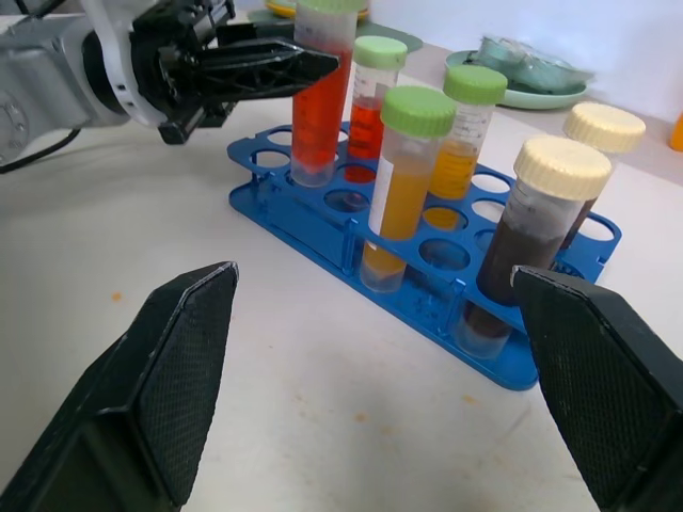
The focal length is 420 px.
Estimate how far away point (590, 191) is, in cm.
15.3
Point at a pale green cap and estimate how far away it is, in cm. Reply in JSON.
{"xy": [416, 111], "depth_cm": 18.0}
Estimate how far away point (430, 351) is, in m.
0.236
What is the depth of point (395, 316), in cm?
25.3
